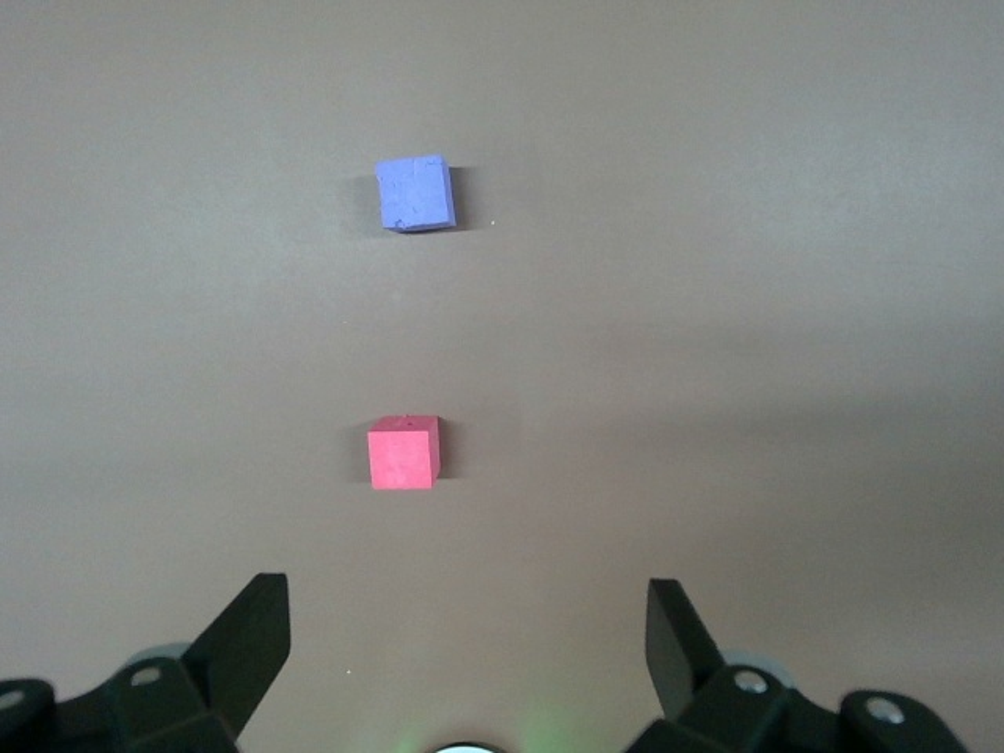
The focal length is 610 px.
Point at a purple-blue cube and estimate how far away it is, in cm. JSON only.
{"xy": [416, 192], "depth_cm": 54.6}
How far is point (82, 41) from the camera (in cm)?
58.4
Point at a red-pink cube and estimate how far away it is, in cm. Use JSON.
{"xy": [402, 440], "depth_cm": 58.9}
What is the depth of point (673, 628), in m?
0.126
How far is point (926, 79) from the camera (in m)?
0.569
